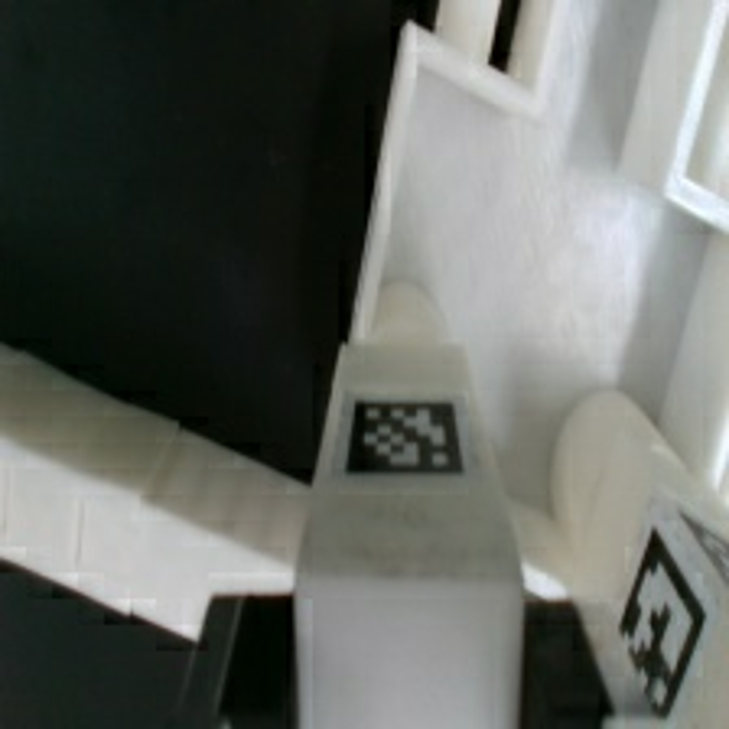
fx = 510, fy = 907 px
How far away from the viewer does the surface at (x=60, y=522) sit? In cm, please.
13.4 cm
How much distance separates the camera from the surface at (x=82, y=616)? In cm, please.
17.5 cm
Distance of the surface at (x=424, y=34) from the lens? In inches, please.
4.6 in
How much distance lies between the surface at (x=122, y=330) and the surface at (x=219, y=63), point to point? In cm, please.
5.5 cm
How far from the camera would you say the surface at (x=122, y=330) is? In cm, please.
15.7 cm
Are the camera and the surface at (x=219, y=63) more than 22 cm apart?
nope
